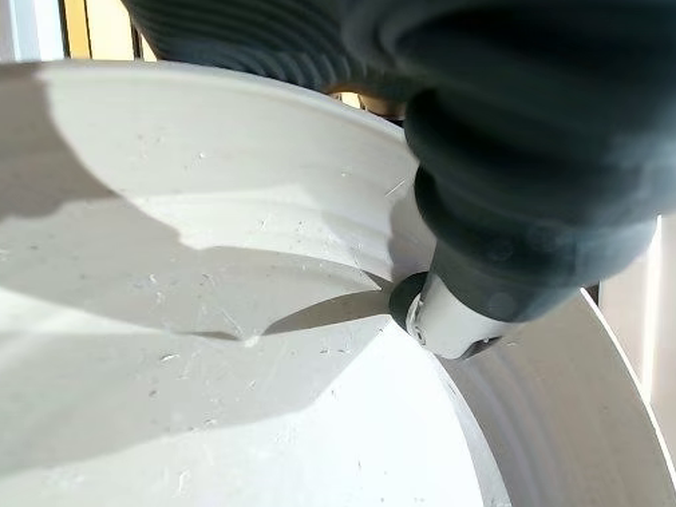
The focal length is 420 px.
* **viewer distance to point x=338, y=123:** 0.089 meters
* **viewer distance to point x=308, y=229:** 0.103 meters
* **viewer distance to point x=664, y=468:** 0.096 meters
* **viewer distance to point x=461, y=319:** 0.077 meters
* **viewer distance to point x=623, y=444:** 0.101 meters
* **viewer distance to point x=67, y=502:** 0.079 meters
